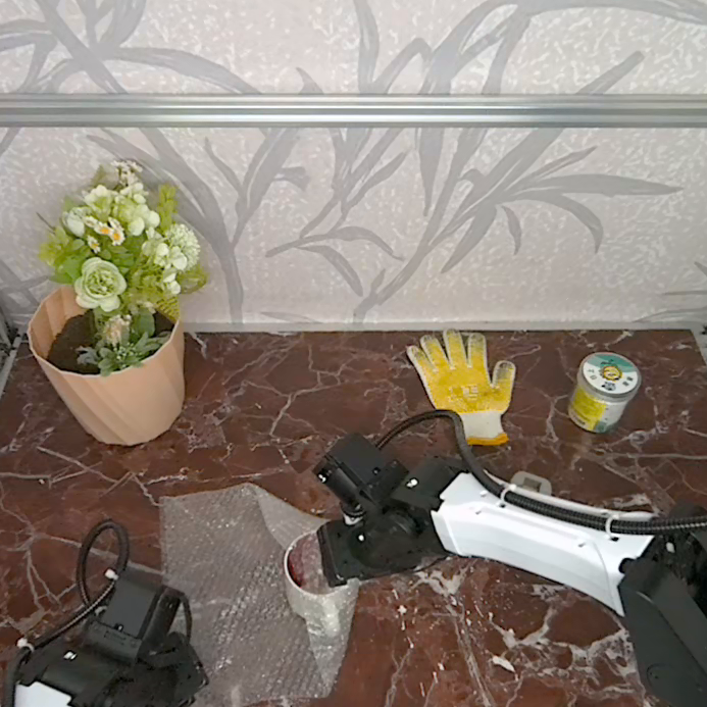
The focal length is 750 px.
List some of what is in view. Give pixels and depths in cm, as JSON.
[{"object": "green white artificial flowers", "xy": [119, 242], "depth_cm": 91.7}, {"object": "beige ribbed flower pot", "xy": [136, 407], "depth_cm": 98.3}]
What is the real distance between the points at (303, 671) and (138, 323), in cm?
49.4
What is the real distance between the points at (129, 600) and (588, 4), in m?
0.833
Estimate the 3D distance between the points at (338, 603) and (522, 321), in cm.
63.2
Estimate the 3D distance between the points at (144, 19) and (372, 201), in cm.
38.3
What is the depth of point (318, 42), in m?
0.913
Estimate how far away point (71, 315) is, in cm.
106.2
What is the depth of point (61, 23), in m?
0.893
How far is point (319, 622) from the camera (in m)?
0.850
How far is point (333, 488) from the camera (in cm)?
74.6
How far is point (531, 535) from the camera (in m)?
0.574
